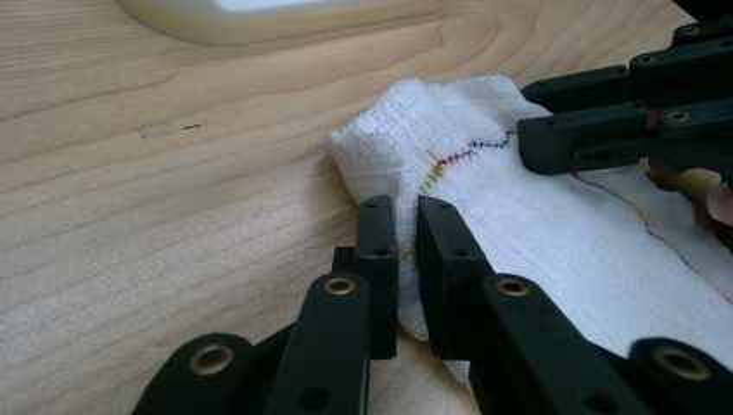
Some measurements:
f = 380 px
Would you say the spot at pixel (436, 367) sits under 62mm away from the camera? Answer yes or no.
no
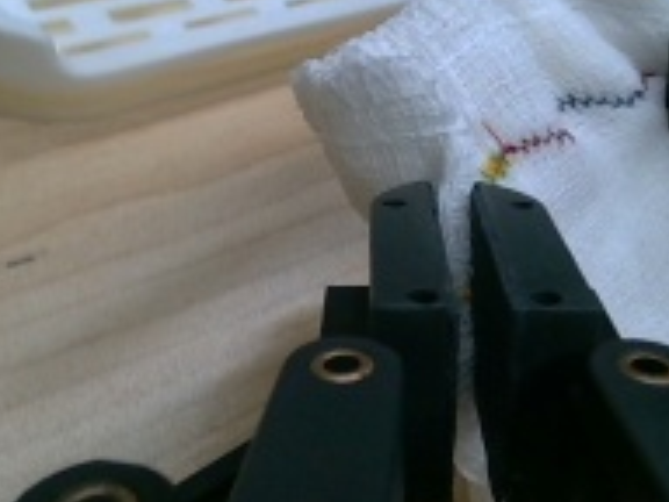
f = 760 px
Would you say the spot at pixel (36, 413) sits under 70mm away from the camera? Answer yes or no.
no
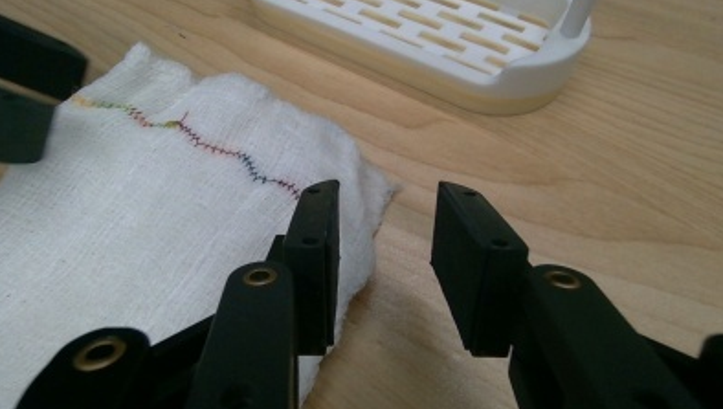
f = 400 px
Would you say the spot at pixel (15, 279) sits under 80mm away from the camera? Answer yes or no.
no
